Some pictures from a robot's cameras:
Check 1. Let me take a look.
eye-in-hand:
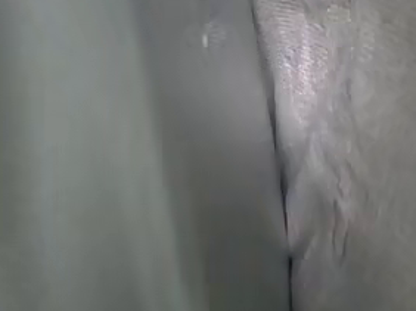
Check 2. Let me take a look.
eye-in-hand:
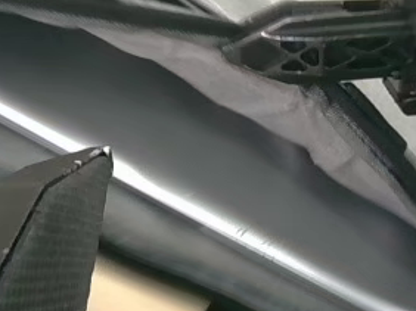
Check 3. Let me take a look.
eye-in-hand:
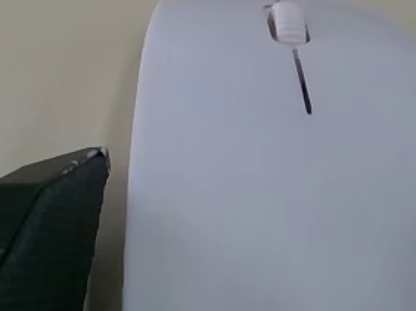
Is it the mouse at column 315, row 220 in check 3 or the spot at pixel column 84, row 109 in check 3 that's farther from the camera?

The spot at pixel column 84, row 109 in check 3

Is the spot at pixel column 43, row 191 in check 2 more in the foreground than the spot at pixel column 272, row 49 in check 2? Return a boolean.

True

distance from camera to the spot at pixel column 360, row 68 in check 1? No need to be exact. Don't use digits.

Twelve centimetres

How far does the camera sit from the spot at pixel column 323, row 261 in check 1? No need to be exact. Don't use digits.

Fifteen centimetres

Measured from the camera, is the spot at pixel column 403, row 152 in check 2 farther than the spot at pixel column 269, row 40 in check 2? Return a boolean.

True

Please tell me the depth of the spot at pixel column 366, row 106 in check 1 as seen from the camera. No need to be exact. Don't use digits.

Twelve centimetres

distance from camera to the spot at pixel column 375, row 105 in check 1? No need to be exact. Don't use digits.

Twelve centimetres

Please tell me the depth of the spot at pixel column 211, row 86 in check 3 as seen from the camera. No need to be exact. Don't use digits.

Ten centimetres

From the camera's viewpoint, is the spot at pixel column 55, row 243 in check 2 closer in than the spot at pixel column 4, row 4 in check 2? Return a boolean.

True

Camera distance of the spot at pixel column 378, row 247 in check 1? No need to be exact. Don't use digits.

Thirteen centimetres

